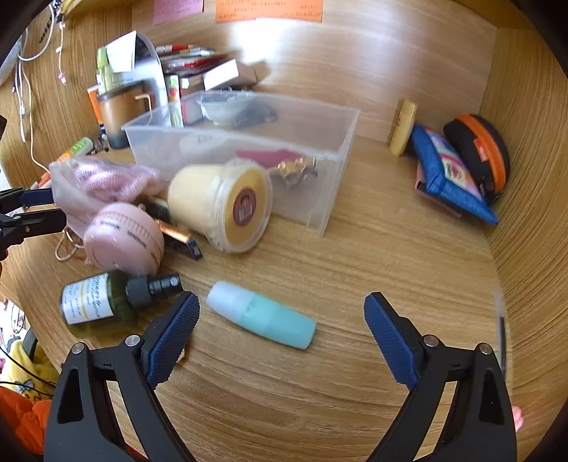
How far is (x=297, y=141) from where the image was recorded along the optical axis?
0.298m

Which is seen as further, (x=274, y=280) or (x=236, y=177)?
(x=274, y=280)

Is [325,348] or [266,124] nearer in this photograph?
[325,348]

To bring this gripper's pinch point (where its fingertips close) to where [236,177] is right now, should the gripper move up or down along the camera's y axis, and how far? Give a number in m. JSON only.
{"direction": "up", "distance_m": 0.073}

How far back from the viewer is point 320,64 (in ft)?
0.961

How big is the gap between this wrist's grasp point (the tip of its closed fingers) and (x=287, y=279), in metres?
0.032

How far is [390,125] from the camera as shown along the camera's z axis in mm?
330

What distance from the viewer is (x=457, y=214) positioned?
0.232 metres

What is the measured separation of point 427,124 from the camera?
0.296 meters

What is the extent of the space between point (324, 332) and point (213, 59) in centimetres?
44.0

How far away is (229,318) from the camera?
0.422 ft

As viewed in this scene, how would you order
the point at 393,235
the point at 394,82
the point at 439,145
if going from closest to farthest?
the point at 393,235 → the point at 439,145 → the point at 394,82

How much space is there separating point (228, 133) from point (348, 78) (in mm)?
285

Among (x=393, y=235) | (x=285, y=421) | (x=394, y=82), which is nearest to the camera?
(x=285, y=421)

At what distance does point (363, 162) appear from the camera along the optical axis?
294 mm

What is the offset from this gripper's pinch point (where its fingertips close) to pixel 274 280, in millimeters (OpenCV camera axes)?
(-5, -4, 30)

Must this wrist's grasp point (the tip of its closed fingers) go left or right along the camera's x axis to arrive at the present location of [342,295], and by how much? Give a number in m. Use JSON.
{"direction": "right", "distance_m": 0.045}

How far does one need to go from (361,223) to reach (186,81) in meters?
0.352

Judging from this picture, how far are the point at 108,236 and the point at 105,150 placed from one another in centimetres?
34.4

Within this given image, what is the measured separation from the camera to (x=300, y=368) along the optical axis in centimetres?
11.7

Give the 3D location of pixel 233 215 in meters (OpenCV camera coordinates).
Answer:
(-0.031, -0.013, 0.140)

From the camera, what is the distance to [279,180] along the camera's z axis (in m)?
0.173

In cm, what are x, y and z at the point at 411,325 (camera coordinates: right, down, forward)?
(5.4, 3.7, 7.4)

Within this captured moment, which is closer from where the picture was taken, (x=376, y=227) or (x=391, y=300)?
(x=391, y=300)

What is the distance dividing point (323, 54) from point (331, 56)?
0.013 m

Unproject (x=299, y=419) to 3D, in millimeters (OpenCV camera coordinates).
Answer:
(11, 106, 94)

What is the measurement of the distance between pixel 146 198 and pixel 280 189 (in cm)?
12.1
